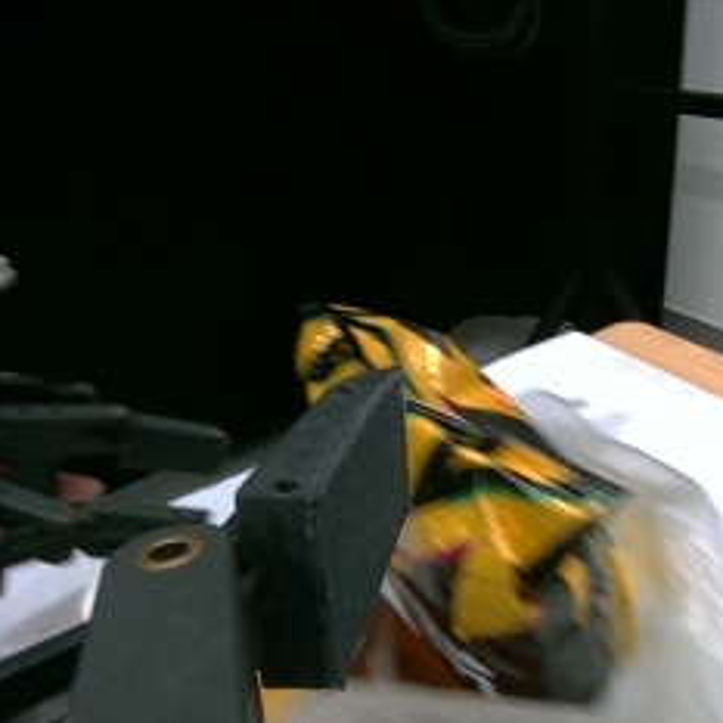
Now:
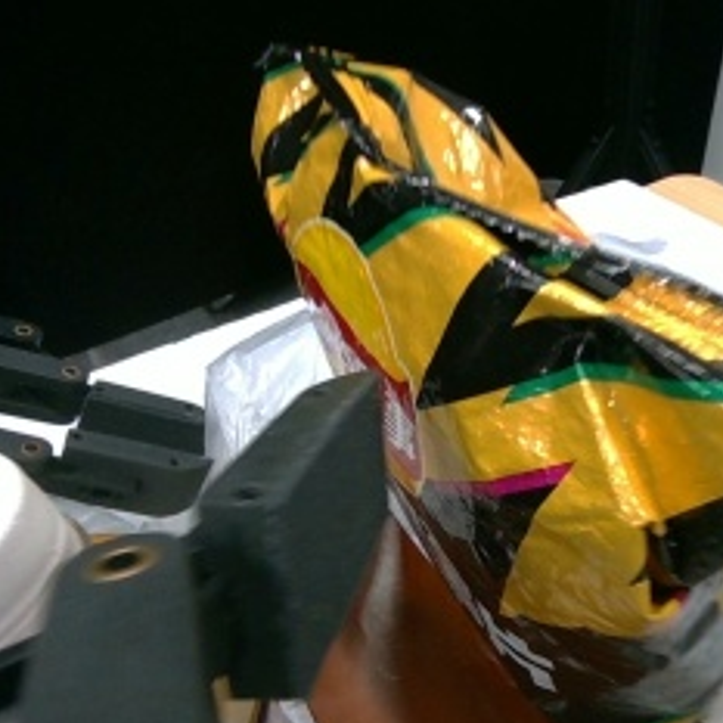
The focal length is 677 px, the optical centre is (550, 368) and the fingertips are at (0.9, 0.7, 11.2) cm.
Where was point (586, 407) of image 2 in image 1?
[481, 509]
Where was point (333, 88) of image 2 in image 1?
[347, 336]
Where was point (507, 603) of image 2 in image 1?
[456, 627]
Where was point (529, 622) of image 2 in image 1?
[470, 637]
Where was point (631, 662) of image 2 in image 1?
[532, 656]
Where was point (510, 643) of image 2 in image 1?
[464, 661]
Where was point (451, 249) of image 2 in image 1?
[415, 431]
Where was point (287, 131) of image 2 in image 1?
[320, 356]
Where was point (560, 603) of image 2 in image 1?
[481, 615]
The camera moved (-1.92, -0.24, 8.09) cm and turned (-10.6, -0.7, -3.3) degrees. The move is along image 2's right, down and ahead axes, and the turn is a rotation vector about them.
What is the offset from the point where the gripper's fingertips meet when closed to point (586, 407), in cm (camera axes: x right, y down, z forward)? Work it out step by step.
Same point in image 1: (481, 509)
Lens distortion: small
Without the rotation = (481, 509) rotated by (10.6, 0.7, 3.3) degrees = (486, 378)
Shift in x = 486 - 586 = -100 px
Pixels from centre = 486 - 550 = -64 px
Depth = (focal length * move right - pixels from centre * move ahead) / shift = (677 * (-1.92) - (-64) * 8.09) / (-100) = (-1299.84 - (-517.76)) / (-100) = -782.08 / (-100) = 7.8 cm
Right of the camera = (x - centre x) * depth / focal length = (586 - 550) * 7.8 / 677 = 0.4 cm
Down from the camera = (y - centre y) * depth / focal length = (407 - 368) * 7.8 / 677 = 0.4 cm
From the fingertips = (right, down, depth) - fingertips = (0.4, 0.4, 7.8) - (0.9, 0.7, 11.2) = (-0.5, -0.3, -3.4) cm
Between the fingers? maybe
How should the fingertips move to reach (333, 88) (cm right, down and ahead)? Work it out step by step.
Same point in image 1: (347, 336)
Lens distortion: small
Without the rotation = (347, 336) rotated by (10.6, 0.7, 3.3) degrees = (356, 196)
Shift in y = 196 - 88 = 108 px
Pixels from centre = 196 - 368 = -172 px
Depth = (focal length * move down - pixels from centre * move ahead) / shift = (677 * (-0.24) - (-172) * 8.09) / 108 = (-162.48 - (-1391.48)) / 108 = 1229 / 108 = 11.4 cm
Right of the camera = (x - centre x) * depth / focal length = (333 - 550) * 11.4 / 677 = -3.7 cm
Down from the camera = (y - centre y) * depth / focal length = (88 - 368) * 11.4 / 677 = -4.7 cm
From the fingertips = (right, down, depth) - fingertips = (-3.7, -4.7, 11.4) - (0.9, 0.7, 11.2) = (-4.6, -5.4, 0.2) cm
Between the fingers? no
